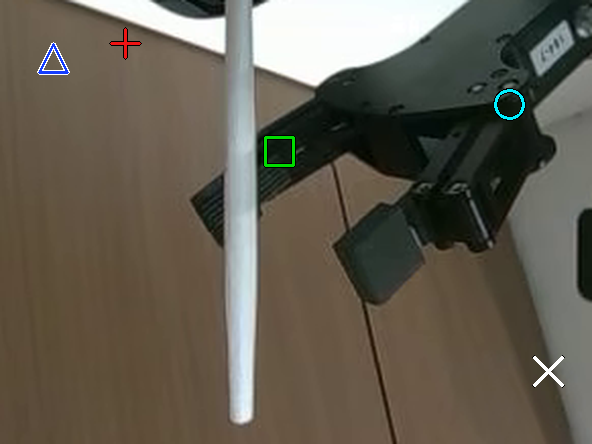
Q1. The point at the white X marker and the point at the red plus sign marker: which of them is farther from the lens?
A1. The point at the white X marker is deeper.

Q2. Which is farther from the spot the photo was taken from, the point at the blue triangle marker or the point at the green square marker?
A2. The point at the blue triangle marker, by depth.

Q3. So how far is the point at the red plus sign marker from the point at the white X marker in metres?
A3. 0.628 meters or so.

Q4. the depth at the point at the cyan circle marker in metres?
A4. Looks like 0.226 meters.

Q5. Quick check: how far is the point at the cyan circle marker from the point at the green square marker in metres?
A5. Estimated: 0.078 meters.

